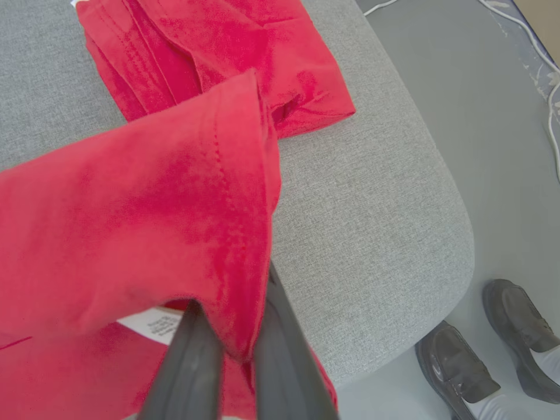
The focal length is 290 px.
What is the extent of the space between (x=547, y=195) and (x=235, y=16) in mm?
912

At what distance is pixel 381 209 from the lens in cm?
23.0

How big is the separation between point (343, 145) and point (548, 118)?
89.3cm

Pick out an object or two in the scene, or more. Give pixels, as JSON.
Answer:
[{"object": "garment", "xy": [108, 221]}]

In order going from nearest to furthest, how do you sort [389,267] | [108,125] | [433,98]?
[108,125] < [389,267] < [433,98]

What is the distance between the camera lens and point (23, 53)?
0.183m

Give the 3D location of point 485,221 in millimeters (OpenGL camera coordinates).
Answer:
(481, -28, -720)

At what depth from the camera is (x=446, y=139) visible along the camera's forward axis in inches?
29.31

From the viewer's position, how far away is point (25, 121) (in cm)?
17.3

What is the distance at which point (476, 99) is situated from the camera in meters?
0.777

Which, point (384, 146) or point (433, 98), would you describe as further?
point (433, 98)

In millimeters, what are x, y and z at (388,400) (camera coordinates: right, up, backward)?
(197, -349, -541)

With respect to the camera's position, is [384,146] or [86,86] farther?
[384,146]

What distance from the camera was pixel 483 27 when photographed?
32.36 inches

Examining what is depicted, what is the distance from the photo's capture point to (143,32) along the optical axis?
0.158 metres

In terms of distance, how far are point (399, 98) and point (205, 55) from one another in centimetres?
17.2

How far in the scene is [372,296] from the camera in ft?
0.711
